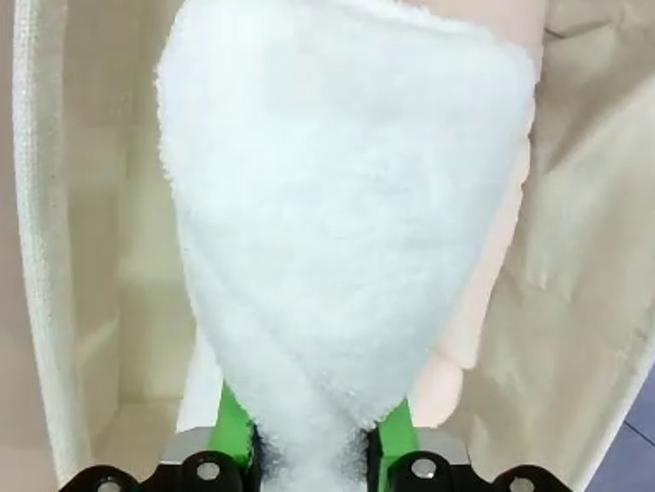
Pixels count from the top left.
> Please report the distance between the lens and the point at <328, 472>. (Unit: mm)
I'd say 127 millimeters.
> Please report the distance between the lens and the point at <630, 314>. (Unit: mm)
I'd say 231 millimeters.
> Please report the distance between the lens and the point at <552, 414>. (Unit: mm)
I'd say 269 millimeters.
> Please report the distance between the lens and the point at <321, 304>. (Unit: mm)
I'd say 107 millimeters.
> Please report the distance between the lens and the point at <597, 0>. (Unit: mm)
I'd say 227 millimeters.
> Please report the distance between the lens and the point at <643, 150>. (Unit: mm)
I'd say 215 millimeters.
